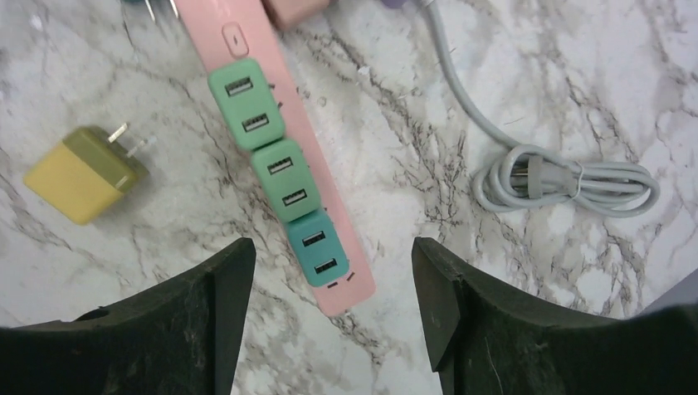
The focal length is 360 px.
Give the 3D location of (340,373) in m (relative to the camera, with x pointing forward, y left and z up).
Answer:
(0.307, 0.007, -0.151)

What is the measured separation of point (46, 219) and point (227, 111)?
0.501ft

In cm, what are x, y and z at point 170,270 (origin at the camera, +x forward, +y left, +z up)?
(25.0, 12.5, -5.1)

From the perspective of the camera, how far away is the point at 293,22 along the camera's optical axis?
21.6cm

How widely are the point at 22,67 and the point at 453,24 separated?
0.904 ft

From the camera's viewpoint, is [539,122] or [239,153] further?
[539,122]

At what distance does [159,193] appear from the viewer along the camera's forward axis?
23.8 centimetres

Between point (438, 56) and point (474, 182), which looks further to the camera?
point (474, 182)

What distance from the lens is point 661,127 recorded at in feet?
1.131

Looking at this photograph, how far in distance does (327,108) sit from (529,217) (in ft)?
0.686

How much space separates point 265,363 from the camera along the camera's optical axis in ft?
0.938

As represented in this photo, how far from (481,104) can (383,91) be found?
0.278 ft

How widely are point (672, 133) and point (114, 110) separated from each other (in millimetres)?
482

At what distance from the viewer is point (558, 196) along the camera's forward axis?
0.295 metres

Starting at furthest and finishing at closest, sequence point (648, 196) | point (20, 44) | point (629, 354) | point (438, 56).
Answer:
1. point (648, 196)
2. point (438, 56)
3. point (20, 44)
4. point (629, 354)

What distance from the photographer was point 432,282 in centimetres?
11.7

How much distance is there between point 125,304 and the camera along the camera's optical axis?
0.080 m

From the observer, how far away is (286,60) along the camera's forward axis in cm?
24.1

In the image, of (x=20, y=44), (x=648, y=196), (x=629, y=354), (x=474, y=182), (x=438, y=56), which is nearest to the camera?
(x=629, y=354)

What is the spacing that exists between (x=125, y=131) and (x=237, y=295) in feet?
0.529

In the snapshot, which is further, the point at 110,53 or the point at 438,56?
the point at 438,56

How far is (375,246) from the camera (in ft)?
0.948

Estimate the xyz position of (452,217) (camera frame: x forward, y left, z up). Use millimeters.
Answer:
(303, -88, -16)
